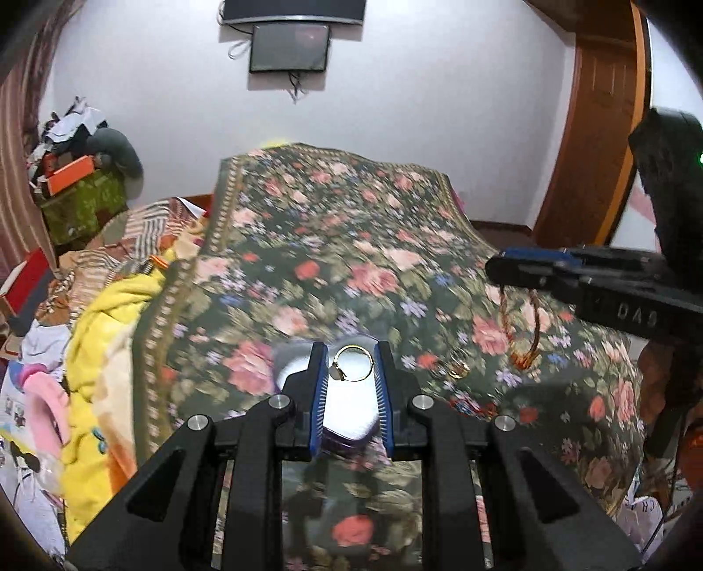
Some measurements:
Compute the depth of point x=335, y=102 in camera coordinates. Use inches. 48.7 in.
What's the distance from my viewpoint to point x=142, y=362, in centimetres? 21.0 cm.
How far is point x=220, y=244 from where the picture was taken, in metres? 0.477 m.
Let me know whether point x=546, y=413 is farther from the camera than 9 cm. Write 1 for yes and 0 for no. 1
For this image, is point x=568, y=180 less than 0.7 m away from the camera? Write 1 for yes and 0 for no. 0
